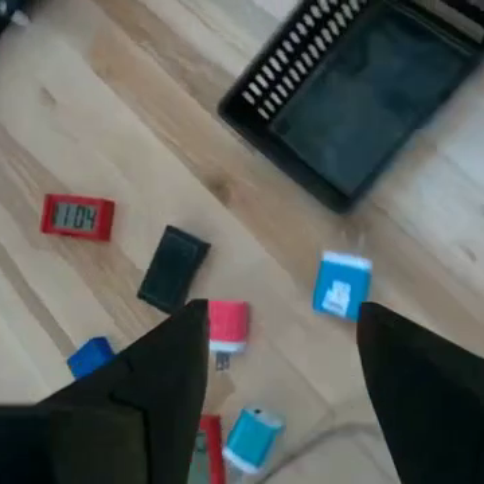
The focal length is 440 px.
<question>Which way should the red rectangle near column 77, row 217 slide to reach the farther side edge of the photo, left or right?</question>
<answer>right</answer>
<question>Always grabbing the rightmost remaining item in view, which of the black rectangle near column 172, row 266 or the red rectangle near column 77, row 217 gets picked second?</question>
<answer>the red rectangle</answer>
<question>Would shifting the gripper slightly rightward, as seen by the camera, bring it nearer to the black rectangle near column 172, row 266?</question>
<answer>no</answer>
